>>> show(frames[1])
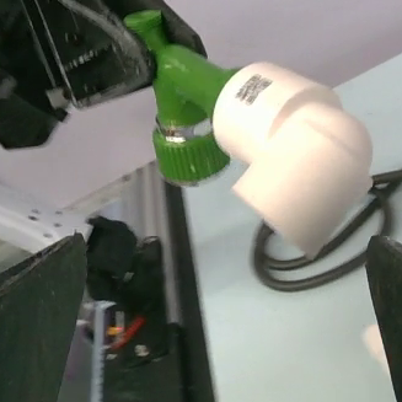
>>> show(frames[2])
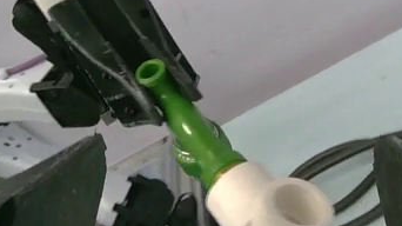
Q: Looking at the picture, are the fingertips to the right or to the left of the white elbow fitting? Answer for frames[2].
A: Left
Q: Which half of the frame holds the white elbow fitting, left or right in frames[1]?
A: Right
